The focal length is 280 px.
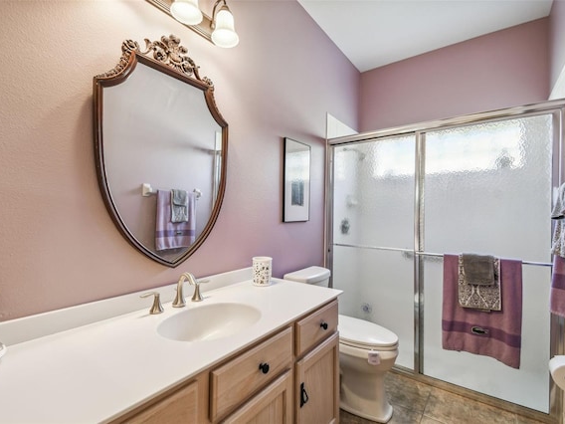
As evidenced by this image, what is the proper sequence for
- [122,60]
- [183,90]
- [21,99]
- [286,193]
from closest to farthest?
1. [21,99]
2. [122,60]
3. [183,90]
4. [286,193]

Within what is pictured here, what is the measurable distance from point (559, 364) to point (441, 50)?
8.45 ft

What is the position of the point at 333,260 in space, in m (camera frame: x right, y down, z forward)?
(0.46, 0.43, 2.50)

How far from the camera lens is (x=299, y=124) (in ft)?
6.91

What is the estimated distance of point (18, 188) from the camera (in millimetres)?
805

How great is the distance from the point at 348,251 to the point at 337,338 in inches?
44.8

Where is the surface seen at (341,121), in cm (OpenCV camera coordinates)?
(57, -88, 270)

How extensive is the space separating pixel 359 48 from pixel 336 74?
12.9 inches

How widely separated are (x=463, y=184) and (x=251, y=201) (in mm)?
1521

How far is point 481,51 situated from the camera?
2.46 metres

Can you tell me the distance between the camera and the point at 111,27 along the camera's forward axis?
3.36ft

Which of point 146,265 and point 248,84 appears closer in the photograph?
point 146,265

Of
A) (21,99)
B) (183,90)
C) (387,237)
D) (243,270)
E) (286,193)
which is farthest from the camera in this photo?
(387,237)

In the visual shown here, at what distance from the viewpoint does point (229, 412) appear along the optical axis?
2.66 feet

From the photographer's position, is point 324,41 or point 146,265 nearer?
point 146,265

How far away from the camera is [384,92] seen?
2937mm

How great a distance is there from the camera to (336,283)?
8.22 ft

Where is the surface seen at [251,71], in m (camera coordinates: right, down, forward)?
(-0.19, -0.85, 1.66)

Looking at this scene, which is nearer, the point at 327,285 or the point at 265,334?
the point at 265,334

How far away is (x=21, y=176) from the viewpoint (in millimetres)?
810

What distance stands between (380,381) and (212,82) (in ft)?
6.38

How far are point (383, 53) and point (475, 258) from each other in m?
2.04

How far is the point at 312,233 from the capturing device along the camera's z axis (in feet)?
7.54
